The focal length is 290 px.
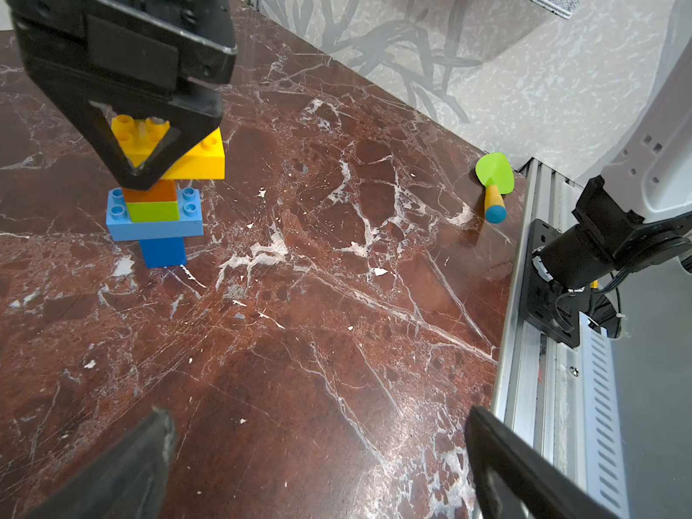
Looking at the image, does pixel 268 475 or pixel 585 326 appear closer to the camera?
pixel 268 475

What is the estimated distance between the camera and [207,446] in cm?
19.2

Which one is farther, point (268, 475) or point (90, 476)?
point (268, 475)

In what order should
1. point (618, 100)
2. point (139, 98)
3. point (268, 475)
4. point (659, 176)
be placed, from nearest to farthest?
point (139, 98), point (268, 475), point (659, 176), point (618, 100)

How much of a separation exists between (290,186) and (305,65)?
32.4cm

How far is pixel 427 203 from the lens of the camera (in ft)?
1.43

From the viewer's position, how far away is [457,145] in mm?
568

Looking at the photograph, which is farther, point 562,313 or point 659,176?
point 562,313

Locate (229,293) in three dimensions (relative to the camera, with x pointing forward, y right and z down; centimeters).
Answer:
(25.5, -10.6, 2.9)

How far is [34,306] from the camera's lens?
195 mm

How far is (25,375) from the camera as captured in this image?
174mm

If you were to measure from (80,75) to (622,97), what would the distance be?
2.433ft

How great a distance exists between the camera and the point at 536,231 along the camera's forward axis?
46.9 cm

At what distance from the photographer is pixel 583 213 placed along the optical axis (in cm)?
36.1

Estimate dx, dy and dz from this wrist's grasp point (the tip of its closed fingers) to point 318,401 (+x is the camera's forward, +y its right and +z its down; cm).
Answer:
(13.9, -1.5, 5.7)

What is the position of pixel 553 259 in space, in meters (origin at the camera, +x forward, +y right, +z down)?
(0.398, 0.262, 0.000)

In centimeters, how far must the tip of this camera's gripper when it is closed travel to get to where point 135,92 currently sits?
13.6

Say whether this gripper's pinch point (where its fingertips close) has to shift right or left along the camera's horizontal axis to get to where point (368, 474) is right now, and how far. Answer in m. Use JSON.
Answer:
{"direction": "right", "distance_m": 0.025}

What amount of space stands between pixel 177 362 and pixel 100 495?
0.17 metres

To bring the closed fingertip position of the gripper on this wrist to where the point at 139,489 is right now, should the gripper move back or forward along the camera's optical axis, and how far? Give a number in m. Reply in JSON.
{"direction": "back", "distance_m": 0.019}

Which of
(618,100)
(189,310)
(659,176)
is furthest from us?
(618,100)

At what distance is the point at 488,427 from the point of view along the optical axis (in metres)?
0.09

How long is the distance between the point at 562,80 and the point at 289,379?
2.174 feet

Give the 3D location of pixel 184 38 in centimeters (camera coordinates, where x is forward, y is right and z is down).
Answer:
(9.3, -5.5, -7.0)

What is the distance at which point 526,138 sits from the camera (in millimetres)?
631

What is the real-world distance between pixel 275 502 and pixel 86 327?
180mm

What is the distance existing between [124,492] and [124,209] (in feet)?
0.61
